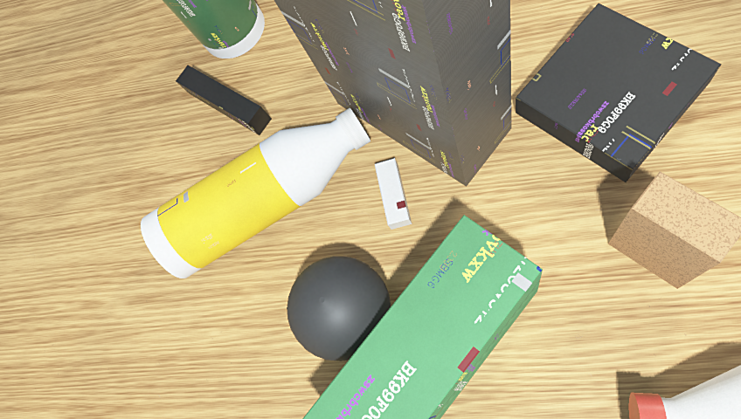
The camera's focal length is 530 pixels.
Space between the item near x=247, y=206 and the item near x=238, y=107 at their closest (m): 0.034
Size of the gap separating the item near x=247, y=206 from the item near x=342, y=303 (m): 0.053
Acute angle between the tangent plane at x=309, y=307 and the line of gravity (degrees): 74
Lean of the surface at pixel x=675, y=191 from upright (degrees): 90
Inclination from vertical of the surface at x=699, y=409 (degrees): 52
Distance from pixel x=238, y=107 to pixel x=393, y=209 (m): 0.163
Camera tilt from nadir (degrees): 23
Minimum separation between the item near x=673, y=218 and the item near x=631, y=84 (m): 0.023
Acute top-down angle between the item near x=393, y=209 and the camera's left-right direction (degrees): 79
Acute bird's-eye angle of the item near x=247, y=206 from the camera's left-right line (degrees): 29
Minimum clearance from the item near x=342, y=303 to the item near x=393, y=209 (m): 0.037
